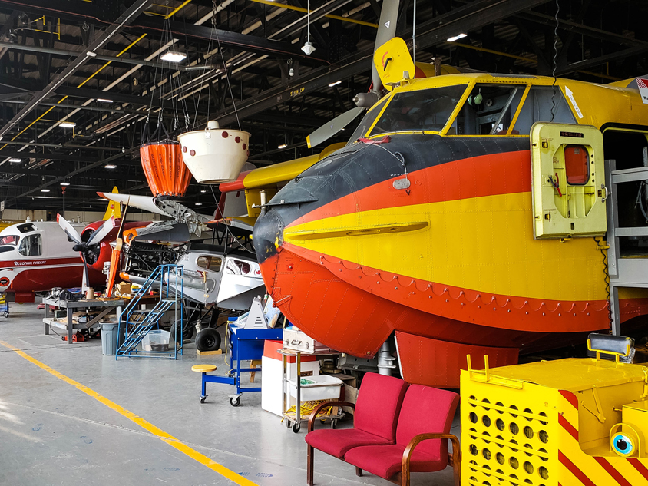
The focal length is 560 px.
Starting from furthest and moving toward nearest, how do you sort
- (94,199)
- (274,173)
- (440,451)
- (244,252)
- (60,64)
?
(94,199)
(60,64)
(244,252)
(274,173)
(440,451)

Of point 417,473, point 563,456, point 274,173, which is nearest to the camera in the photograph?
point 563,456

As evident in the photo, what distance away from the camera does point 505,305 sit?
493 cm

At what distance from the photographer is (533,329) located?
503 cm

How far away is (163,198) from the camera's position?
979cm

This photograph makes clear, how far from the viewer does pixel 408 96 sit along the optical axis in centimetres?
550

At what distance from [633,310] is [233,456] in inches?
159

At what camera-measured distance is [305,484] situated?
15.5ft

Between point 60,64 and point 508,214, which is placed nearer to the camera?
point 508,214

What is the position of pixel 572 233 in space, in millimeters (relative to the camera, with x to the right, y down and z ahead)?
(2149, -87, 5011)

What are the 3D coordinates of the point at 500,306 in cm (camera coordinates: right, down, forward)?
(150, 55, 491)

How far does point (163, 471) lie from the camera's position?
502 centimetres

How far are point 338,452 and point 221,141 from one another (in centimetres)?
452

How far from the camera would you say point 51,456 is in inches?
212

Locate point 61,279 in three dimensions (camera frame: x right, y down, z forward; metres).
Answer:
(-9.73, 1.36, 20.37)

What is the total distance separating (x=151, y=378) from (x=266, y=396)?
115 inches

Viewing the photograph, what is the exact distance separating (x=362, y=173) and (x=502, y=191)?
1.28m

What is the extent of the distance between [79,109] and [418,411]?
17514 mm

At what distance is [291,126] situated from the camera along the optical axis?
20.1 metres

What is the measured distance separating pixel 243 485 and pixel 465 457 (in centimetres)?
217

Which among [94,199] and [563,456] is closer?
[563,456]

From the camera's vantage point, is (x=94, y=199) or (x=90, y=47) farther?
(x=94, y=199)

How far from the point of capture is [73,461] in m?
5.24
